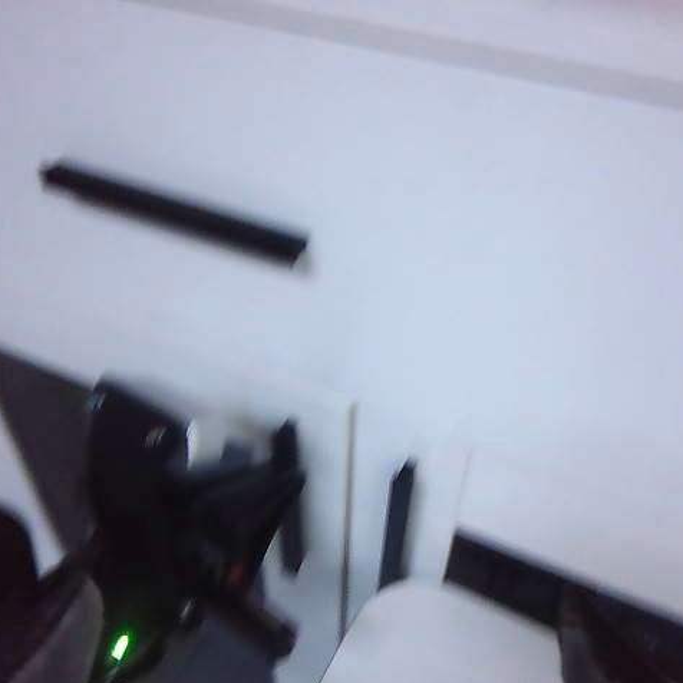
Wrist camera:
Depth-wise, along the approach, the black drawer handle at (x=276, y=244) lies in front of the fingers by 21 centimeters.
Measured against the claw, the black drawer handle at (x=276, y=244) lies left.
